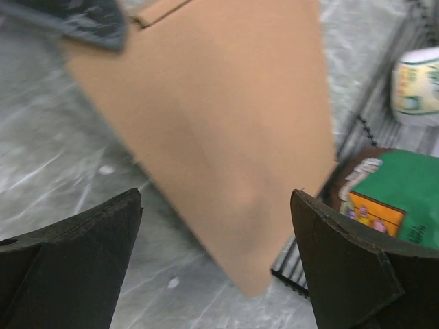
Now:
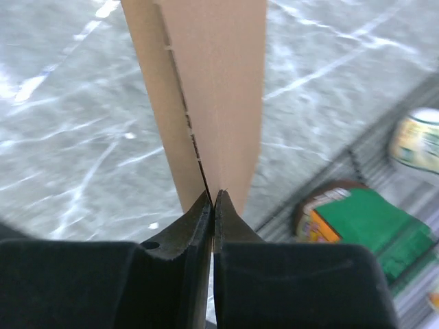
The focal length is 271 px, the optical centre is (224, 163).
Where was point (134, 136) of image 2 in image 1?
[111, 168]
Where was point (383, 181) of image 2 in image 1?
[393, 141]
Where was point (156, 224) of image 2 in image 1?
[176, 280]
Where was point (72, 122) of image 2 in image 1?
[10, 174]
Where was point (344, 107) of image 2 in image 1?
[339, 70]
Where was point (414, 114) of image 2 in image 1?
[405, 60]
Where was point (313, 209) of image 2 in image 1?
[351, 191]
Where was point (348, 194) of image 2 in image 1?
[380, 162]
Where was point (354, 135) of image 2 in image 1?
[355, 98]
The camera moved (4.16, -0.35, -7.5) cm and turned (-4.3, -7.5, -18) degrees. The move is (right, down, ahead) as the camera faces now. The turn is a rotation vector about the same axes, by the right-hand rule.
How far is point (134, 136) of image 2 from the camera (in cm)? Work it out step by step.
In image 1: (111, 168)
Lens distortion: small
With the camera's turn undone = (111, 168) rotated by (4.3, 7.5, 18) degrees = (157, 120)
Parallax in x = 157 - 134 = 23 px
Pixels from centre = 157 - 224 = -67 px
Depth = (focal length * move right - pixels from centre * move ahead) / parallax = (271 * 4.16 - (-67) * (-7.5)) / 23 = (1127.36 - 502.5) / 23 = 624.86 / 23 = 27.2 cm
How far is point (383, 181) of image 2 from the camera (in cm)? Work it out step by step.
In image 1: (393, 141)
Lens distortion: small
With the camera's turn undone = (393, 141) rotated by (4.3, 7.5, 18) degrees = (448, 182)
Parallax in x = 448 - 383 = 65 px
Pixels from centre = 448 - 224 = 224 px
Depth = (focal length * move right - pixels from centre * move ahead) / parallax = (271 * 4.16 - 224 * (-7.5)) / 65 = (1127.36 - (-1680)) / 65 = 2807.36 / 65 = 43.2 cm
